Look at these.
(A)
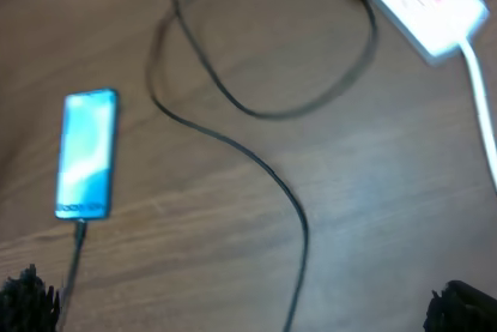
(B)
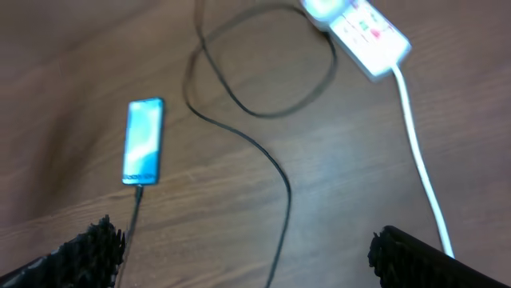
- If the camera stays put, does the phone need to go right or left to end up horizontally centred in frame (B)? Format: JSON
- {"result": "right"}
